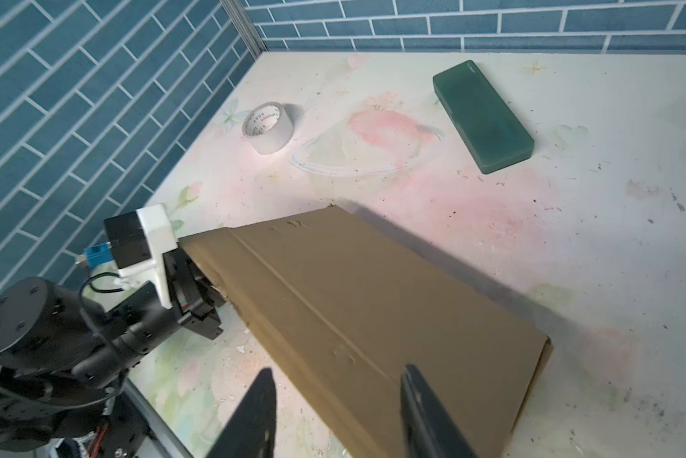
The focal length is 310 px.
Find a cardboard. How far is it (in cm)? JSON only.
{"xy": [324, 287], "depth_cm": 26.1}
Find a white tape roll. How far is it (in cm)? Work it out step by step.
Pixel: (272, 132)
Endpoints: (248, 140), (288, 116)
Size in the image = sqrt((288 - 248)**2 + (140 - 116)**2) = 47 px
Physical size ~ 8.9 cm
Distance from the camera = focal length * physical size / size in the image = 310 * 8.9 / 47 = 58.7 cm
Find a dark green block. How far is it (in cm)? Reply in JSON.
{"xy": [493, 132], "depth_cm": 43.5}
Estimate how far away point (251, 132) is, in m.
0.637
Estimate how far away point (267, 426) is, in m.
0.079
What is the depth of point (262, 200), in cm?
56.5
